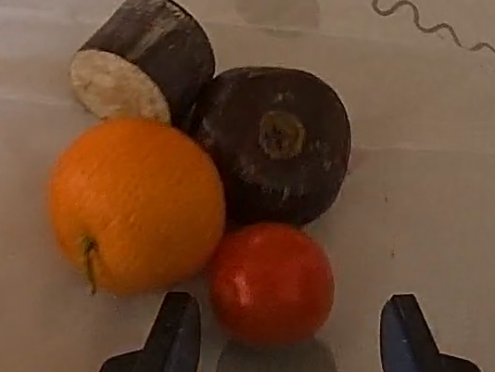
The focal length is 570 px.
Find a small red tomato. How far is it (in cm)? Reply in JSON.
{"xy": [272, 282], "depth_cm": 11.9}
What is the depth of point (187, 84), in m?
0.139
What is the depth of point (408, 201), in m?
0.167
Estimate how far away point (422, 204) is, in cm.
16.7
